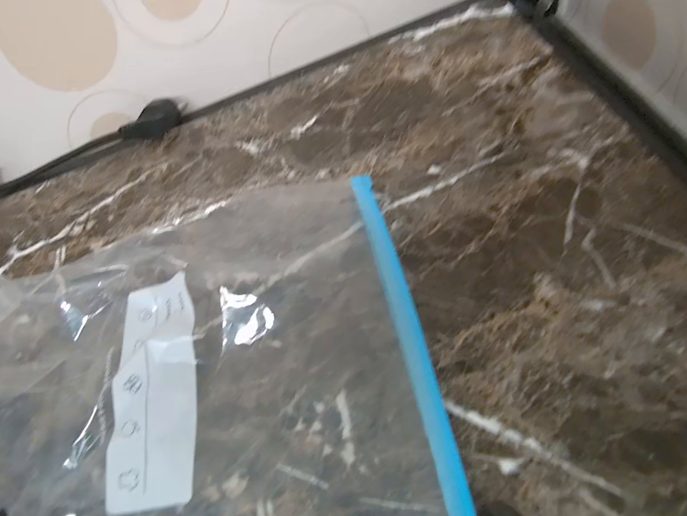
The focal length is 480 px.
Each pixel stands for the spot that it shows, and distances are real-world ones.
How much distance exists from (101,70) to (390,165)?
0.287 m

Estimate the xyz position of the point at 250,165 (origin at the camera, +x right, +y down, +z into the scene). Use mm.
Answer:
(-80, -73, 402)

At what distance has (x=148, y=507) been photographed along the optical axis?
250 millimetres

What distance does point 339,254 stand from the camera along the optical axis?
1.115ft

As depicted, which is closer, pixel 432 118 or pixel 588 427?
pixel 588 427

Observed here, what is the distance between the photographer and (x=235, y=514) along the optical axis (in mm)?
261

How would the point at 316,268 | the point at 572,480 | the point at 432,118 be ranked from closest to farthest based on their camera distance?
the point at 572,480
the point at 316,268
the point at 432,118

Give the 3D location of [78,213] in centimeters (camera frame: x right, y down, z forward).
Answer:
(-24.4, -3.8, 40.3)

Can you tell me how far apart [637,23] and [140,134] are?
423mm

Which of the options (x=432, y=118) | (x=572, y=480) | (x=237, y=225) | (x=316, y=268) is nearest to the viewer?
(x=572, y=480)

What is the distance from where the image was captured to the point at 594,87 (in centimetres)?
39.3

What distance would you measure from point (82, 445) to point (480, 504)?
237mm

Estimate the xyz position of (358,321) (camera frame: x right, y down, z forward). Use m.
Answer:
(0.007, 0.037, 0.313)

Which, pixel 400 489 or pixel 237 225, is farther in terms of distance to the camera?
pixel 237 225

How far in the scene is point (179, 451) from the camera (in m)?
0.265

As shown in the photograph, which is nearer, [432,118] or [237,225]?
[237,225]

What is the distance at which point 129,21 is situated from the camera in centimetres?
40.5

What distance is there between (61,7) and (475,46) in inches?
13.95

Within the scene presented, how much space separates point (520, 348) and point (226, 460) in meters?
0.178

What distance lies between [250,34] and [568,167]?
0.953ft

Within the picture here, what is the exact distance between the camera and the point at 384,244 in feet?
1.102

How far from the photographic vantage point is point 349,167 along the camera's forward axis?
385 millimetres

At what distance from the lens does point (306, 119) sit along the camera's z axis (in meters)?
0.421
